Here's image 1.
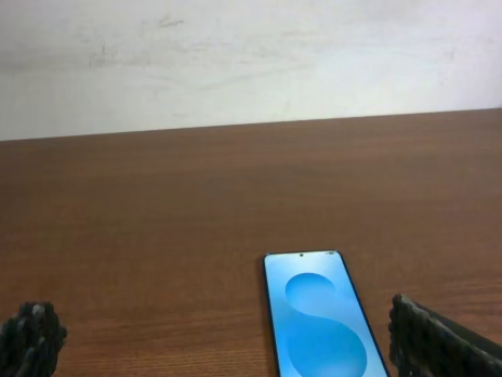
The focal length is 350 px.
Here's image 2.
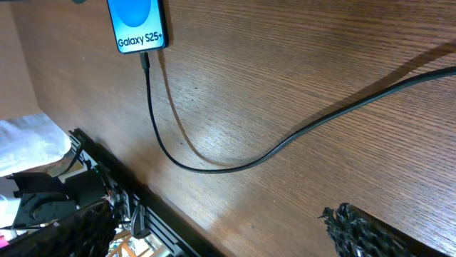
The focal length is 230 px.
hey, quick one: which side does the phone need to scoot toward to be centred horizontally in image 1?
left
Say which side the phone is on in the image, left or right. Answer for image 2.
left
